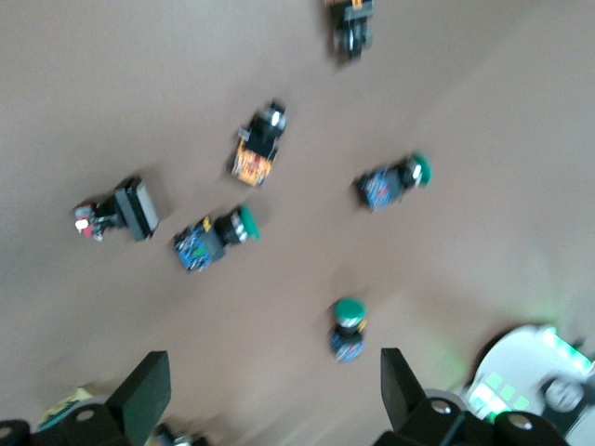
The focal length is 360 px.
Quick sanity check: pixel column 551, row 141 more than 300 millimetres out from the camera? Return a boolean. True
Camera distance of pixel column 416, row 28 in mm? Around 361 millimetres.
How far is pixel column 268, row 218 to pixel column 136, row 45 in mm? Around 195 millimetres.
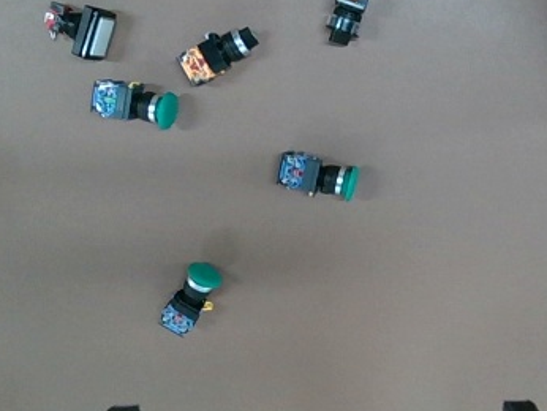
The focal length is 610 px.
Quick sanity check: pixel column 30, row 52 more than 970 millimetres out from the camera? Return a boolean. False
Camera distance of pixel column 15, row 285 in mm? Around 737 millimetres.
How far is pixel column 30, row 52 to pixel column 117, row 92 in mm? Around 112 millimetres.
